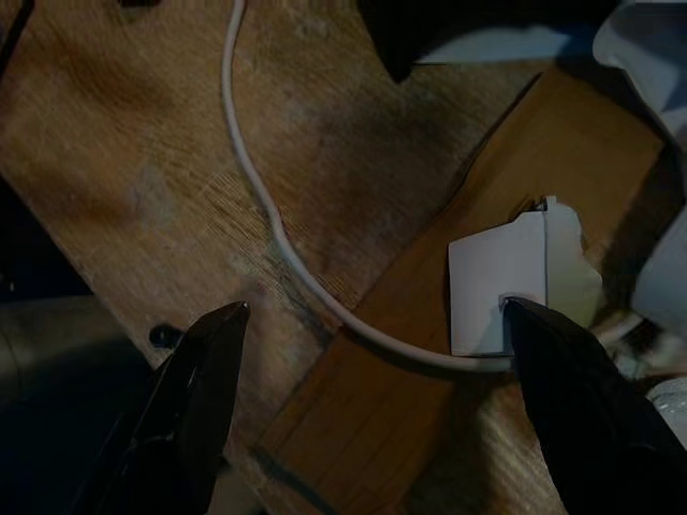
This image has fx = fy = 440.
[INFO] depth of point (367, 310): 13cm
[INFO] range offset point (157, 278) behind point (371, 271): 2cm
[INFO] point (319, 429) z distance from camera: 12cm
[INFO] point (473, 302) depth (from camera): 12cm
